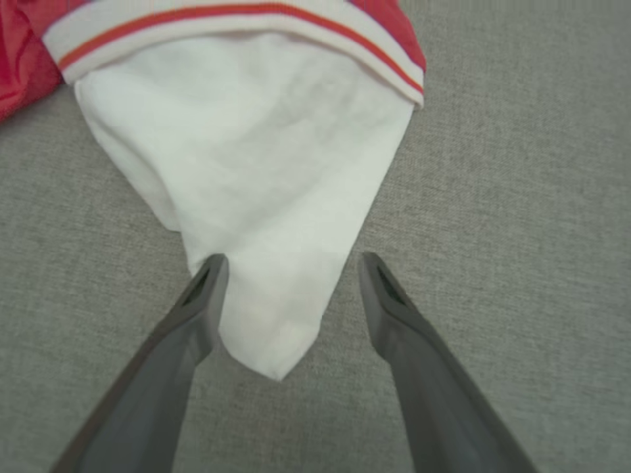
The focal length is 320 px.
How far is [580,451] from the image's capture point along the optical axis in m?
0.120

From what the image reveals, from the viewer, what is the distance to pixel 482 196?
13.7 cm

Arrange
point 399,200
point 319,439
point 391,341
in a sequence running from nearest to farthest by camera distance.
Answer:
1. point 391,341
2. point 319,439
3. point 399,200

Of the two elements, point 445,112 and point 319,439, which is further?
point 445,112

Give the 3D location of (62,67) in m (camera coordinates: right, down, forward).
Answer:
(-0.087, -0.059, 0.101)

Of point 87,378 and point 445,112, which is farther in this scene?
point 445,112

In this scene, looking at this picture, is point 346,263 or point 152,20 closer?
point 152,20

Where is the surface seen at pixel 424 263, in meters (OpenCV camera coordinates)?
(0.040, 0.010, 0.126)

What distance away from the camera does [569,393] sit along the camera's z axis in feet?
0.405

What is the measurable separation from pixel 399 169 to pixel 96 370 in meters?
0.133

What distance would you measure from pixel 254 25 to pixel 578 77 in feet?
0.547

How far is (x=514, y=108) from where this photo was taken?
6.06 inches

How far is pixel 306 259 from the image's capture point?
0.371 ft

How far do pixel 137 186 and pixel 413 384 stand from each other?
0.323 feet

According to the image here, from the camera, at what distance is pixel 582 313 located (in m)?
0.132

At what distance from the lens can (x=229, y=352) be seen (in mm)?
108

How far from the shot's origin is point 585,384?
0.410 ft

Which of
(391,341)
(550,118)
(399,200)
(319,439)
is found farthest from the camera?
(550,118)

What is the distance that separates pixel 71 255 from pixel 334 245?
0.308 feet

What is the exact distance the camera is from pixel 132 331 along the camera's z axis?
0.104 meters

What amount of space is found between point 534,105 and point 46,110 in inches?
8.30

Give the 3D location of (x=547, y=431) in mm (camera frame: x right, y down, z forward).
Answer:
(81, 68, 119)

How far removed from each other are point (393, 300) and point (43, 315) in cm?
11.5
